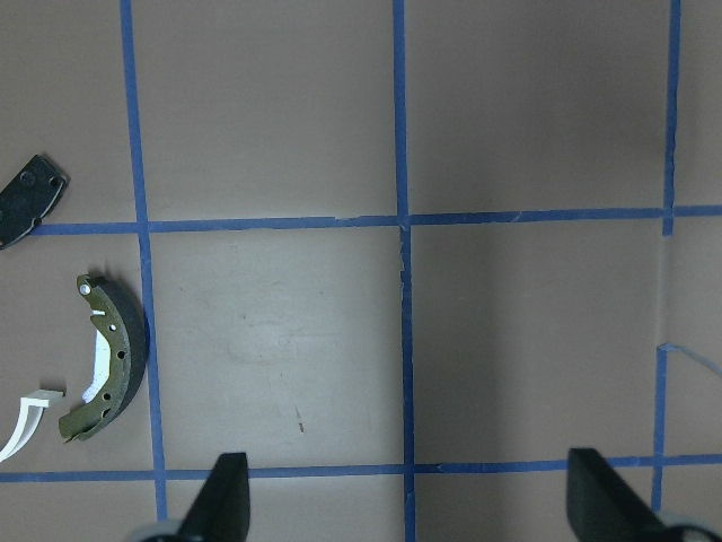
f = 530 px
Question: The surface at (322, 509) is how far from the camera? Report lengths in cm.
Answer: About 51.8cm.

Question: If I'm looking through this camera, how far away is the surface at (283, 63)? Report lengths in cm.
Answer: About 45.4cm.

Question: Please tell me the depth of the surface at (63, 431) as seen from the camera. Report lengths in cm.
Answer: About 48.1cm.

